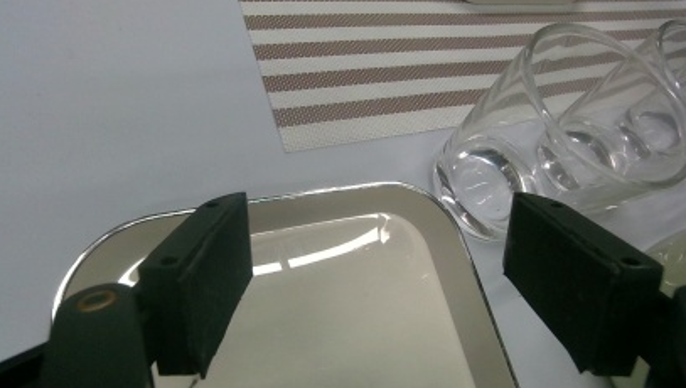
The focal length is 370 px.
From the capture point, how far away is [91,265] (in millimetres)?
124

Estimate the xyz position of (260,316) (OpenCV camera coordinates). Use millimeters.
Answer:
(-34, 50, 151)

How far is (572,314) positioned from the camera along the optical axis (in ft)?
0.251

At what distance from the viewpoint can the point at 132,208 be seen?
0.514 ft

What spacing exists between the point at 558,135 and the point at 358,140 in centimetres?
10.3

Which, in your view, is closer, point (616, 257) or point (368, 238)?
point (616, 257)

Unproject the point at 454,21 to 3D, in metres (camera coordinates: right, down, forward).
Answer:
(0.081, -0.126, 0.265)

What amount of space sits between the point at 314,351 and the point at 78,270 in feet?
0.299

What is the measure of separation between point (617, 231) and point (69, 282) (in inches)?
11.01

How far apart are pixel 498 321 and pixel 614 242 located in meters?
0.121

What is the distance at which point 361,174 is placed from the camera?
0.193 m

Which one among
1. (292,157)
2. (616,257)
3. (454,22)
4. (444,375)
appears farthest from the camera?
(454,22)

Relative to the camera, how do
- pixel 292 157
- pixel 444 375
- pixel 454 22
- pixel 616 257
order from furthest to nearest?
pixel 454 22, pixel 292 157, pixel 444 375, pixel 616 257

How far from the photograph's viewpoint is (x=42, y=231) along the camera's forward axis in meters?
0.144

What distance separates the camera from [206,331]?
0.071 metres

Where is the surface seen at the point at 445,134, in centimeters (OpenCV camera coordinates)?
(6.2, -3.6, 21.9)

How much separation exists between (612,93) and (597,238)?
14.9 cm

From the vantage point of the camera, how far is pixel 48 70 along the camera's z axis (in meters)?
0.171

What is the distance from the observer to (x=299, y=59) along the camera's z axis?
21.3cm

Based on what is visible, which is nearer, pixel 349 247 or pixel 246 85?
pixel 349 247

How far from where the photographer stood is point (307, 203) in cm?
15.6

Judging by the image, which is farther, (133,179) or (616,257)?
(133,179)

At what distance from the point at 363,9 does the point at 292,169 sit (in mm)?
133
